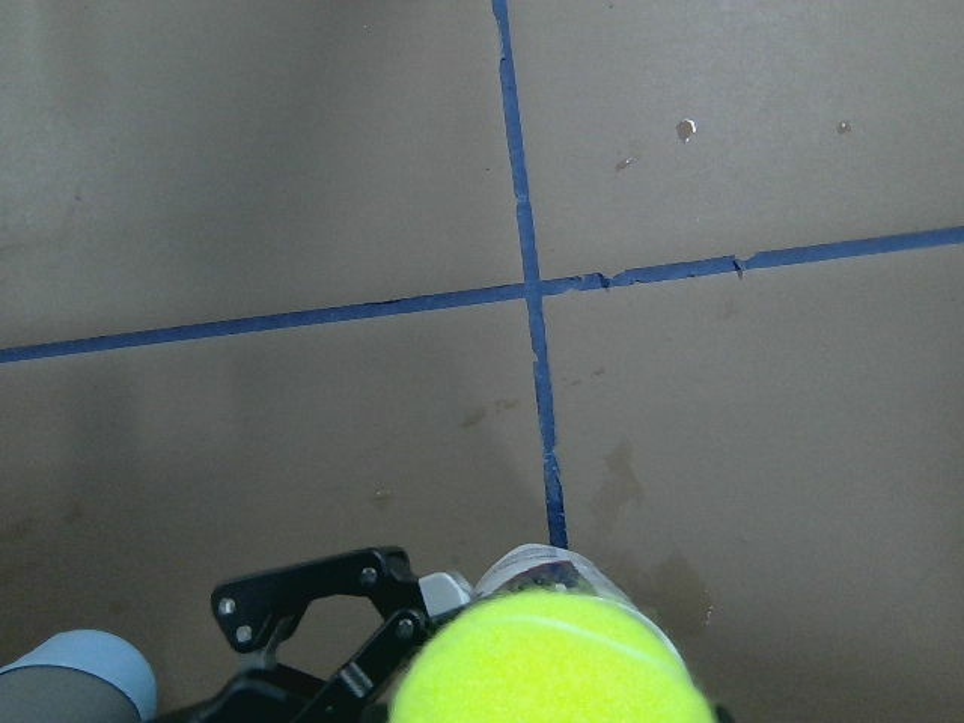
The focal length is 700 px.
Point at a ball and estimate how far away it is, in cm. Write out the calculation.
Position in the image: (552, 663)
Edge pixels: (416, 655), (680, 655)
Span in pixels = 680 - 416 = 264 px
Physical span ≈ 6.4 cm
Distance from the camera = focal length × physical span / span in pixels = 700 × 6.4 / 264 = 17.0 cm
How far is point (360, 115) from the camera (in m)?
0.48
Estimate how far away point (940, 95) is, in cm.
42.6
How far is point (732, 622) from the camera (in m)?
0.40
